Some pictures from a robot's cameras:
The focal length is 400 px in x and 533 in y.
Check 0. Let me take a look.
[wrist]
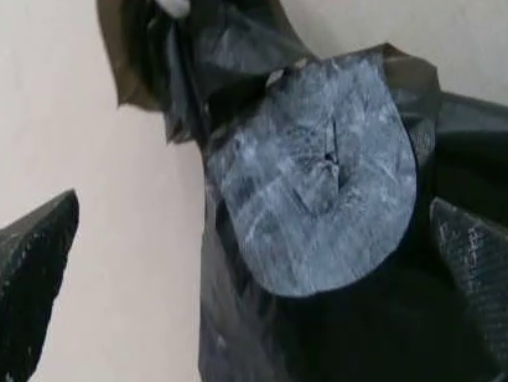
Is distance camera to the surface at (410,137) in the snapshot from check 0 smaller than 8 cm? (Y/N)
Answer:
N.
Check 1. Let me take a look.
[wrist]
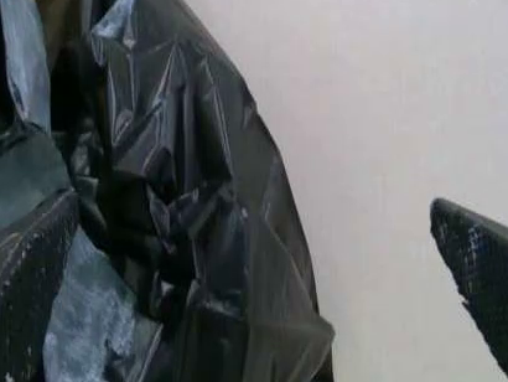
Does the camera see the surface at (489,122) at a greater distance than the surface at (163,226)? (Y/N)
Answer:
Y.
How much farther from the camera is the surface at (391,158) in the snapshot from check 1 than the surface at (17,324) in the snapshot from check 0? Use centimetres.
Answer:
26.6 cm.
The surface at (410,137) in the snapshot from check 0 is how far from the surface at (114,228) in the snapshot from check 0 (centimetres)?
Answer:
17.6 cm.
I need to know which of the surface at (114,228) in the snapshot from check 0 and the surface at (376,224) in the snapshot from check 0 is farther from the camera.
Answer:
The surface at (114,228) in the snapshot from check 0.
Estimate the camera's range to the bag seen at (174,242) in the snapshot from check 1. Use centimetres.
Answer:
20.6 cm.
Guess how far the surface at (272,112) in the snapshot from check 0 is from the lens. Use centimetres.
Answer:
15.3 cm.
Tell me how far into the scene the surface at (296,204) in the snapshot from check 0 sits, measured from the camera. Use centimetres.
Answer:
14.6 cm.
